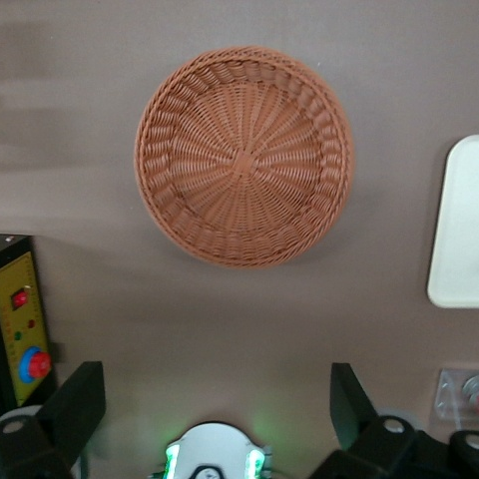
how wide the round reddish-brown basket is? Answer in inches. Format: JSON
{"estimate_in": 11.3}
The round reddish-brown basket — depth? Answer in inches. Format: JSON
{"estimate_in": 21.5}
